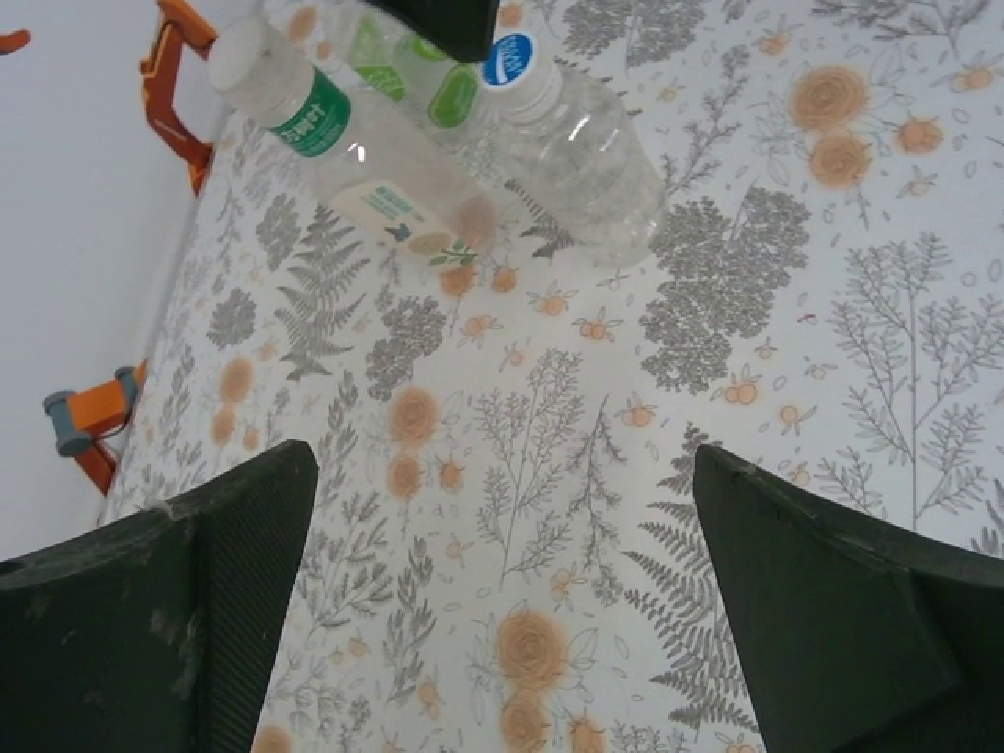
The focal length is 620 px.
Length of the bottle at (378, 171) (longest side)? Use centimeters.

I'd put the bottle at (378, 171) at 20.0 cm.

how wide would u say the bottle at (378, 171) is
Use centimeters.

I'd say 6.3 cm.

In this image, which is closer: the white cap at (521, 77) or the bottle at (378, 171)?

Closer: the white cap

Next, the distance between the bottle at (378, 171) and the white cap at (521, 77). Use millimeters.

Approximately 111 mm.

